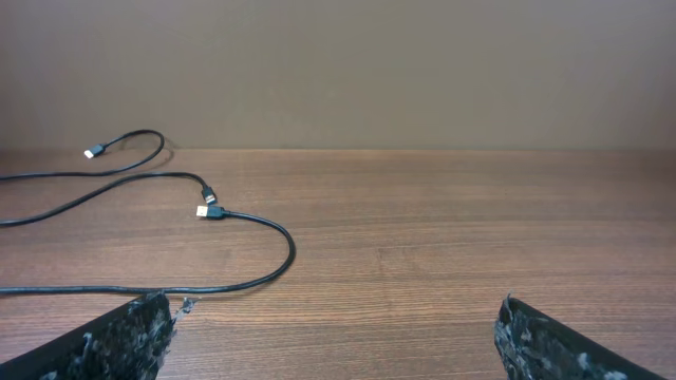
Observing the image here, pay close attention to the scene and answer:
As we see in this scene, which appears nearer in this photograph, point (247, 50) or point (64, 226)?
point (64, 226)

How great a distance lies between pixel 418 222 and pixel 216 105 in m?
0.389

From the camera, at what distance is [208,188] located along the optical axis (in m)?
0.479

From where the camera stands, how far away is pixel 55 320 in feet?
0.948

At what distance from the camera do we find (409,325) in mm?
296

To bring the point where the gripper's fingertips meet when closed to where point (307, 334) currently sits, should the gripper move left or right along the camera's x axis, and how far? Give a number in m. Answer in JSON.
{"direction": "left", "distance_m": 0.025}

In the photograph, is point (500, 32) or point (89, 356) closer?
point (89, 356)

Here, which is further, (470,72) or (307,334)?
(470,72)

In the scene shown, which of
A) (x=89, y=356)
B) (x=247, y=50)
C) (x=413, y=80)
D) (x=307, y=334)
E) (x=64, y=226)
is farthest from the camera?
(x=413, y=80)

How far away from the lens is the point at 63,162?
1.790 feet

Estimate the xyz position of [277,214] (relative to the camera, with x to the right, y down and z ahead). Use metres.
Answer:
(-0.078, 0.030, 0.435)

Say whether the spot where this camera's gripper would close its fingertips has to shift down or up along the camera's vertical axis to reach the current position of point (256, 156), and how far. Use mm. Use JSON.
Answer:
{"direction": "up", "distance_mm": 92}

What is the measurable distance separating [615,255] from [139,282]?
511mm

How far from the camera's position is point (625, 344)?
28.7 cm

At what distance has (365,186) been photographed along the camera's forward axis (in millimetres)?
509

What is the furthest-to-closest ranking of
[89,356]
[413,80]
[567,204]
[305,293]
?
[413,80], [567,204], [305,293], [89,356]

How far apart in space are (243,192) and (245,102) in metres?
0.183

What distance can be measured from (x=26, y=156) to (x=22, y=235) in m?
0.255

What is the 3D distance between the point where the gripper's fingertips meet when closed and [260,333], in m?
0.218

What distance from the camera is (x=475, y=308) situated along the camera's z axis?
0.315 m

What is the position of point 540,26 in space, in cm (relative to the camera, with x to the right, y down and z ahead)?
(32.1, -26.1, 53.9)

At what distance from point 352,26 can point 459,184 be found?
293 millimetres

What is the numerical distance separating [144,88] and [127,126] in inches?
3.14

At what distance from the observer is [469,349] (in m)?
0.278

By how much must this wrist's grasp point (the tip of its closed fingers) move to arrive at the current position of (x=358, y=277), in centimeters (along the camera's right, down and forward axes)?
(2.1, 5.3, 25.0)

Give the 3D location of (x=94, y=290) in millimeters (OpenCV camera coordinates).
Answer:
(-229, 93, 318)

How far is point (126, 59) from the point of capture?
0.533 m
